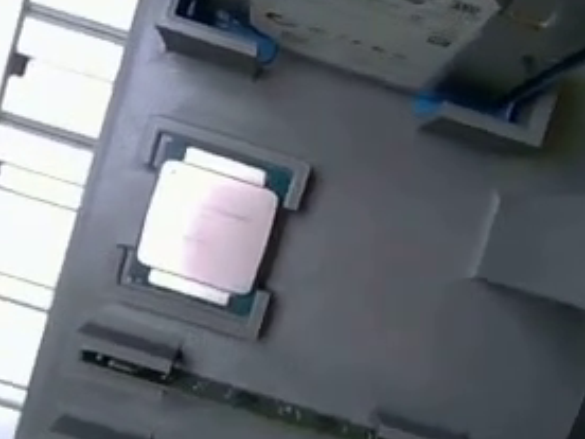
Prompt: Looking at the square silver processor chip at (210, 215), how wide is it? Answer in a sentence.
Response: The width across the square silver processor chip at (210, 215) works out to 4.1 cm.

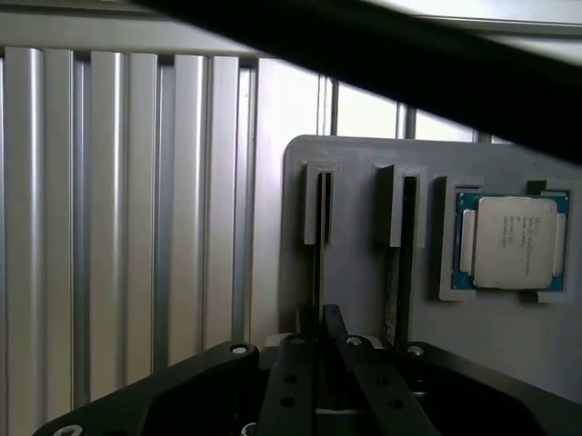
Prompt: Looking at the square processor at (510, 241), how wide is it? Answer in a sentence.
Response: The width across the square processor at (510, 241) works out to 5.1 cm.

